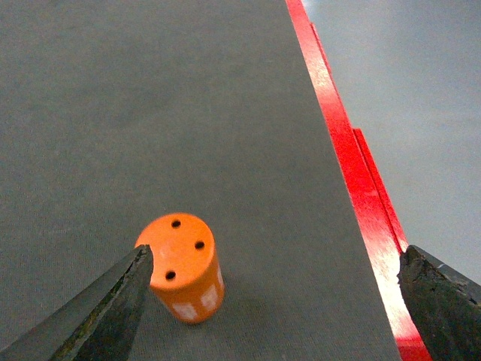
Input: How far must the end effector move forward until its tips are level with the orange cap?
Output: 0.040 m
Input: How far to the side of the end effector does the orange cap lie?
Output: Left 0.043 m
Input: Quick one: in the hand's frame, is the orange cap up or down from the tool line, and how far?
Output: Down 0.046 m
